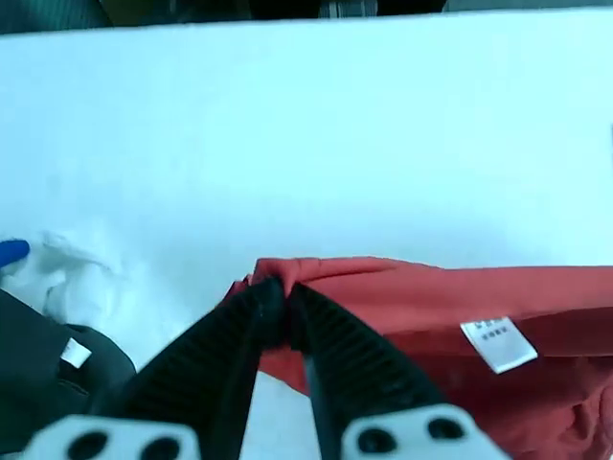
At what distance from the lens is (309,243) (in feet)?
1.180

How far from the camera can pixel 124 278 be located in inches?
13.83

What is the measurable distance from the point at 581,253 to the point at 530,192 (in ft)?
0.208

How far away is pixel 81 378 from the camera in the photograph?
0.935ft

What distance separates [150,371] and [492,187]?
34.5cm

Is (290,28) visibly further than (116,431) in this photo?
Yes

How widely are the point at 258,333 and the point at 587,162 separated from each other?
0.375 meters

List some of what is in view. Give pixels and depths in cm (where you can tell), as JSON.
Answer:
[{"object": "small white label", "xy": [498, 343]}, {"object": "dark cloth", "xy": [38, 355], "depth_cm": 26.4}, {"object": "crumpled white cloth", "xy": [72, 278], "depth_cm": 34.4}]

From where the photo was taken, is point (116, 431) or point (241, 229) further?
point (241, 229)

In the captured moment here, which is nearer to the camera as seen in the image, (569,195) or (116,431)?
(116,431)

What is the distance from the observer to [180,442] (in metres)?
0.071

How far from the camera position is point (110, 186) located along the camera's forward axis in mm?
379

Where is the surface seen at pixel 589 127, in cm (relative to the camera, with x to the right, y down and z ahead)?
(25.2, -9.2, 38.5)

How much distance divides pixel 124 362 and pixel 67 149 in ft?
0.671

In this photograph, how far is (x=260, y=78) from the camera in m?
0.408

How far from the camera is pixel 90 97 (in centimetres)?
40.5

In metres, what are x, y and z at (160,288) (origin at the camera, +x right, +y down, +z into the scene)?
(-0.118, 0.047, 0.351)

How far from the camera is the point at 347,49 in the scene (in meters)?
0.415
